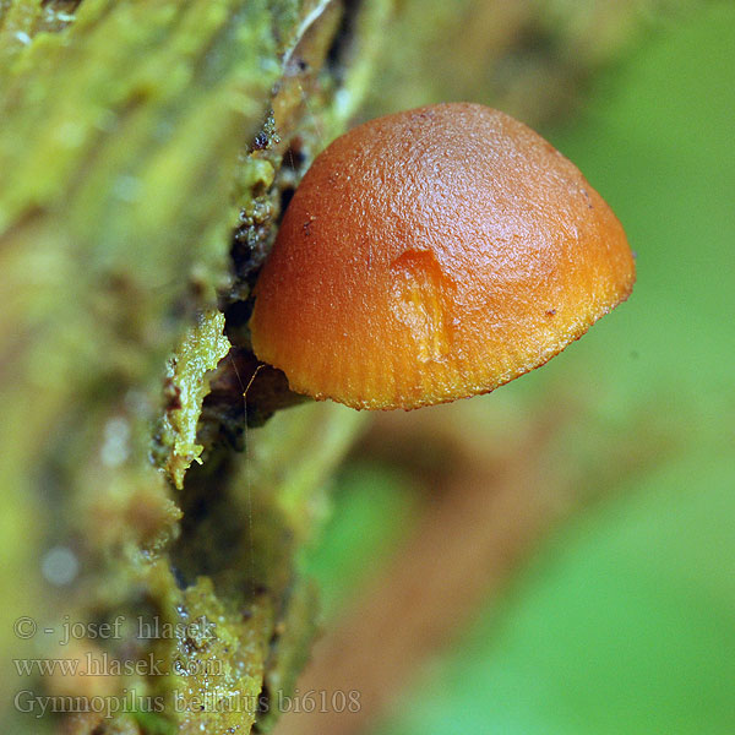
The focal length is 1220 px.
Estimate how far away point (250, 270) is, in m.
0.053
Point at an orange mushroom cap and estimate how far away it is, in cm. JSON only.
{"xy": [435, 261], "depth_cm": 4.9}
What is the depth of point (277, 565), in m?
0.059
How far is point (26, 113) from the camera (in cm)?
4.3
